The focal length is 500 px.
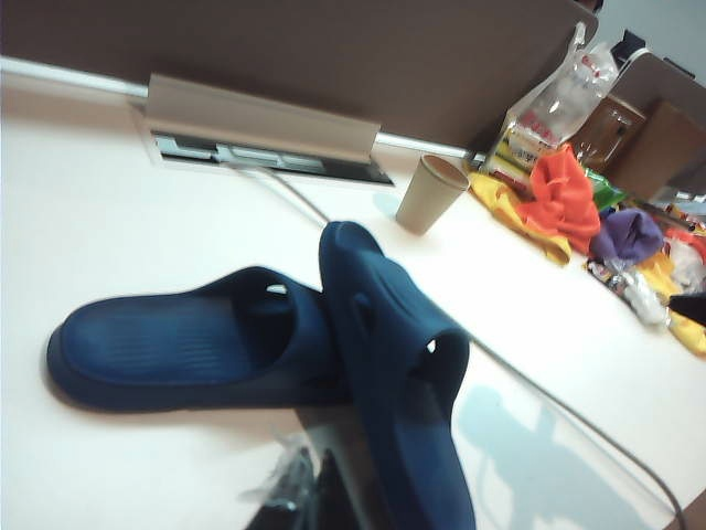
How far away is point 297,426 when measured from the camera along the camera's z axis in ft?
1.295

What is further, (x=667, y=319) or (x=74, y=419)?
(x=667, y=319)

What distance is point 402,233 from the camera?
0.707 metres

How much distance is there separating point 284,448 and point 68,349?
0.163 meters

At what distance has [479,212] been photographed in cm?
89.0

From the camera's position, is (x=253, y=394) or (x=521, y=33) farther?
(x=521, y=33)

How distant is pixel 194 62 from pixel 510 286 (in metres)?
0.528

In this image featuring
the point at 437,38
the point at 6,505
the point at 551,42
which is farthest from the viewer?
the point at 551,42

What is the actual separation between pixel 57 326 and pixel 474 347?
1.375 ft

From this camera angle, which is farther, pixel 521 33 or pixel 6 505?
pixel 521 33

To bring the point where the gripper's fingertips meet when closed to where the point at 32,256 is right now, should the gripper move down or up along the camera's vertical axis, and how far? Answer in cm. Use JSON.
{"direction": "up", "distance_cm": 4.6}

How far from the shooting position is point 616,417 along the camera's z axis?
1.985ft

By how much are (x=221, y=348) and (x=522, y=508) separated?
0.962 ft

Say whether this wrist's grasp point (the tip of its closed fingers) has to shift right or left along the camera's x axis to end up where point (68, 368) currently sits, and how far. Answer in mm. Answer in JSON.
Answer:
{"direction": "left", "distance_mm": 178}

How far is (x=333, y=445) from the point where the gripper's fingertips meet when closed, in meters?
0.320

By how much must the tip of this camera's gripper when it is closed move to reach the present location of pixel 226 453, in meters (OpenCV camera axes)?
(-0.086, 0.093, 0.258)

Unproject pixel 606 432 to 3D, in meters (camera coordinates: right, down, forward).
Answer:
(0.278, 0.189, 0.575)

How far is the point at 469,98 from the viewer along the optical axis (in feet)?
2.989

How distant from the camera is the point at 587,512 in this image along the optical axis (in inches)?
18.45

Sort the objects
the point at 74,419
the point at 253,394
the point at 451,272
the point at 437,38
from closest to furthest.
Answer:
the point at 74,419 < the point at 253,394 < the point at 451,272 < the point at 437,38

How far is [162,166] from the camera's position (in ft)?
1.864

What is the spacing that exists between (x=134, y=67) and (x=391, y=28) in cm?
35.4

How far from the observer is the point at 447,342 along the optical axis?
1.335ft

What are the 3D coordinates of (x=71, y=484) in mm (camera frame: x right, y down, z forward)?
(-171, 128, 295)

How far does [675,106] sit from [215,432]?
134.4 centimetres

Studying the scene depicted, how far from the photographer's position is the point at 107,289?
40.9cm

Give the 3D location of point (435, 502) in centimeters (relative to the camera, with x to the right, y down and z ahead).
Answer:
(5.0, 16.4, 34.9)
